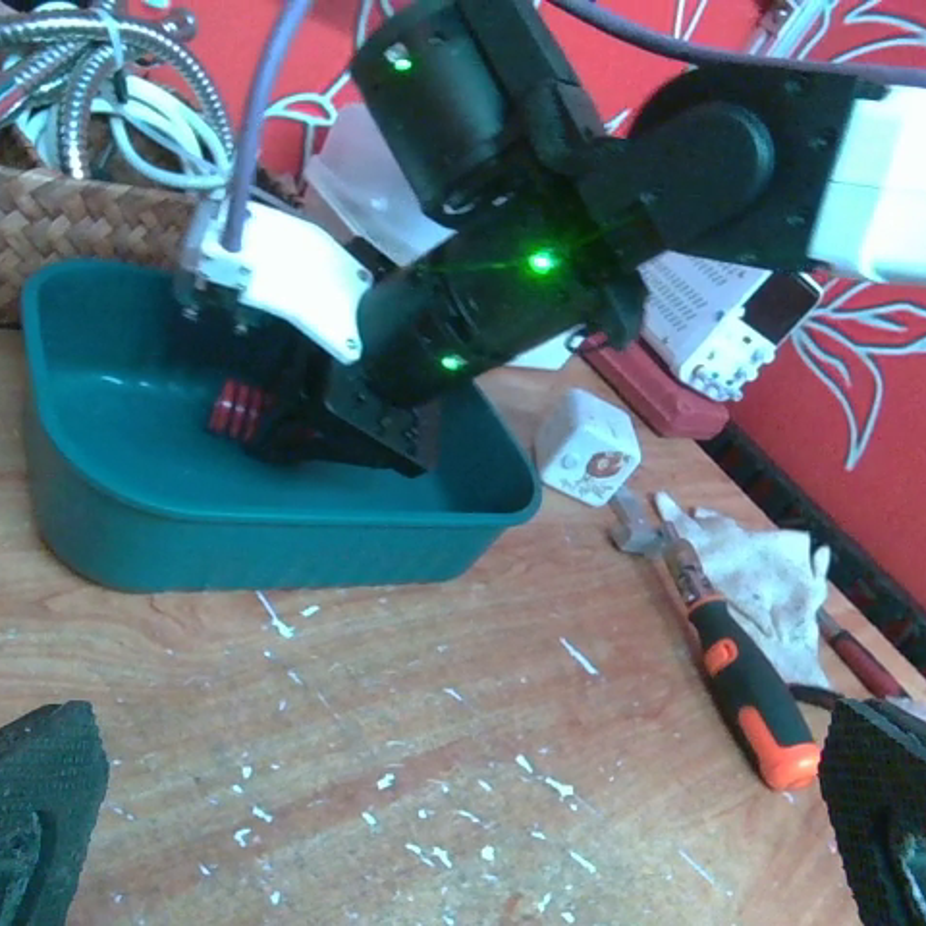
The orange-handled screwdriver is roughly 1.3 in across.
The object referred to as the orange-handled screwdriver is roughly 6.5 in long.
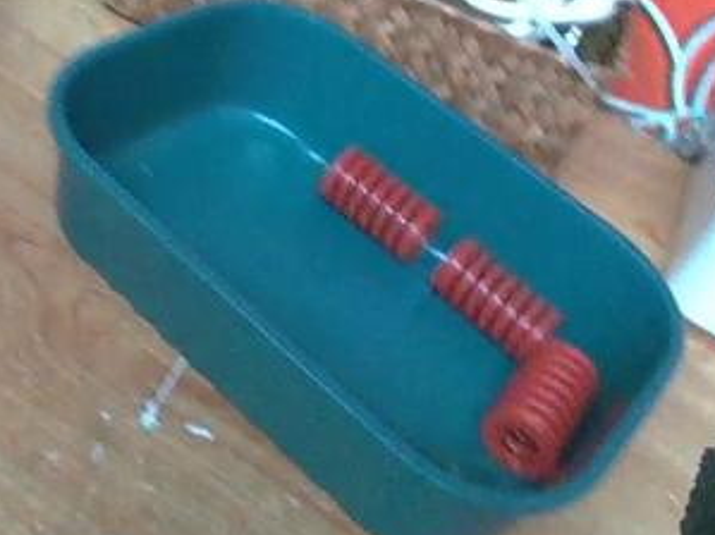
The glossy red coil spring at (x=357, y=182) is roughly 1.1 in across.
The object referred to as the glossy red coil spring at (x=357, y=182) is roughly 2.1 in long.
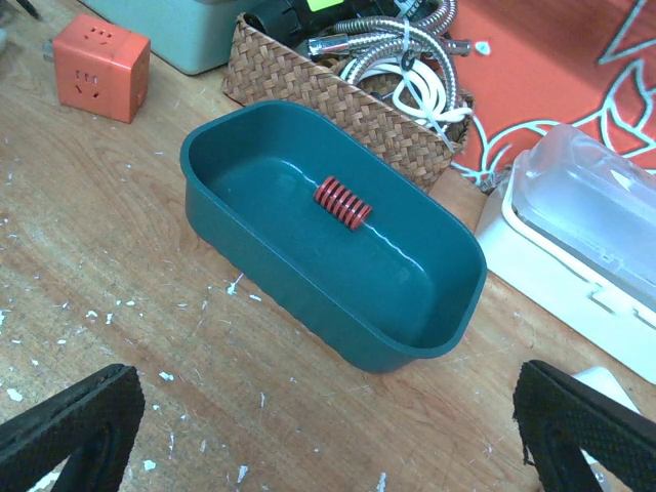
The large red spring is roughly 1.1 in across.
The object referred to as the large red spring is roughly 2.0 in long.
